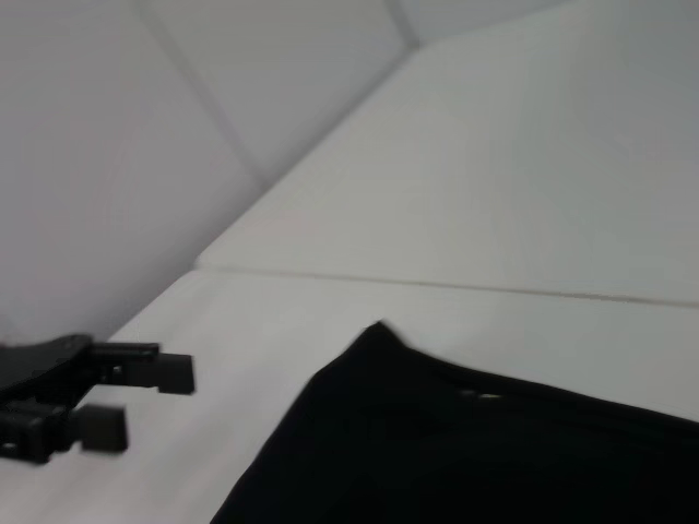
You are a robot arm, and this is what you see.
Measured from the camera, the spot at (534, 214) is 55.2 cm away.
The spot at (175, 483) lies at roughly 49.6 cm from the camera.
The spot at (552, 167) appears at a camera distance of 59.9 cm.
